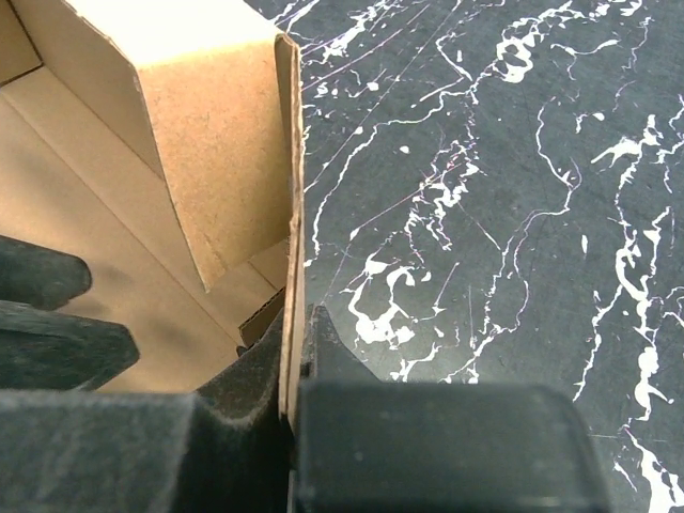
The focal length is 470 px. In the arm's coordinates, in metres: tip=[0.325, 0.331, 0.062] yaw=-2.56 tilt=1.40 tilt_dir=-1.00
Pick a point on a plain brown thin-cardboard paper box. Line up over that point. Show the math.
Plain brown thin-cardboard paper box: at (126, 157)
Spot straight below the gripper: (299, 361)
Error right in the picture ~ -0.086 m
Error up in the picture ~ 0.100 m
Picture right, in the arm's axes = (cos(yaw), sin(yaw)) = (cos(-2.56), sin(-2.56)) = (-0.836, -0.549)
Picture up, in the arm's axes = (-sin(yaw), cos(yaw)) = (0.549, -0.836)
Move = error right * picture right + error up * picture up = -0.086 * (-0.836, -0.549) + 0.100 * (0.549, -0.836) = (0.127, -0.036) m
New position = tip + move = (0.325, 0.331) + (0.127, -0.036) = (0.452, 0.295) m
Length of the move = sqrt(0.127**2 + (-0.036)**2) = 0.132 m
Lined up before moving (within 0.02 m)? 0.132 >= 0.02, so no
